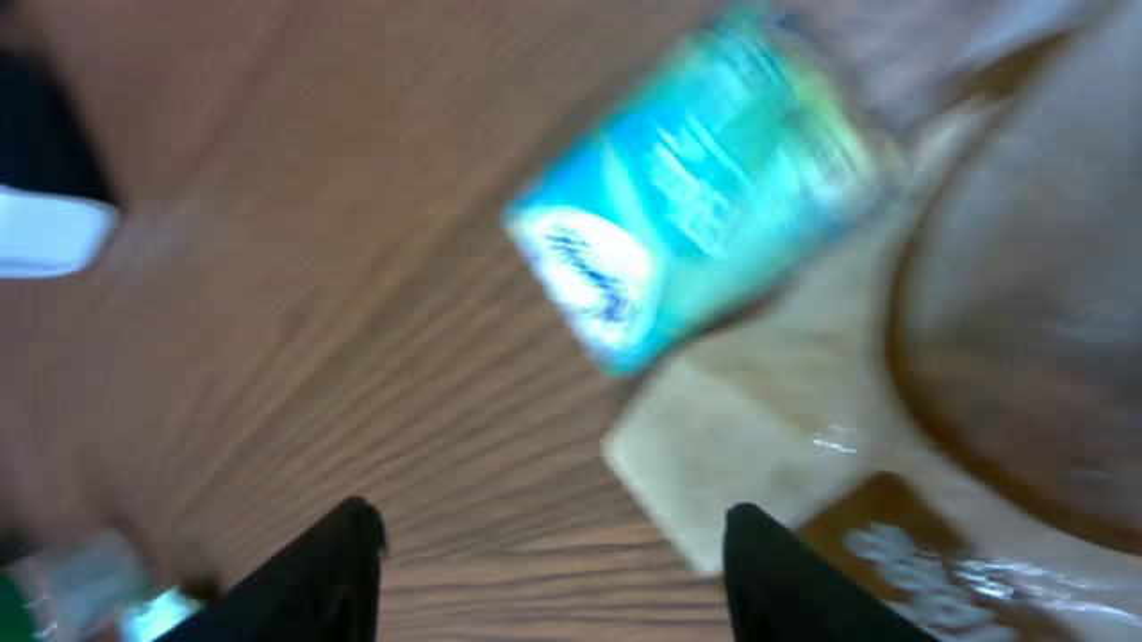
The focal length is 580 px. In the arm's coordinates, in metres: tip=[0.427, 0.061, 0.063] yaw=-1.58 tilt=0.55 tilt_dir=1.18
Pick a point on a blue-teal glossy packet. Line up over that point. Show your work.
Blue-teal glossy packet: pixel (723, 175)
Where the gripper would land: (686, 409)
Error right in the image ≈ 0.010 m
Error up in the image ≈ 0.057 m
Image right, in the arm's axes = (cos(yaw), sin(yaw)) = (cos(-1.58), sin(-1.58)) = (-0.009, -1.000)
Image up, in the arm's axes = (-sin(yaw), cos(yaw)) = (1.000, -0.009)
Move = error right × image right + error up × image up = 0.010 × (-0.009, -1.000) + 0.057 × (1.000, -0.009) = (0.057, -0.011) m
New position = tip + move = (0.427, 0.061) + (0.057, -0.011) = (0.484, 0.050) m
Distance to move = √(0.057² + (-0.011)²) = 0.058 m
Lined up before the move (within 0.02 m)? 0.058 ≥ 0.02, so no
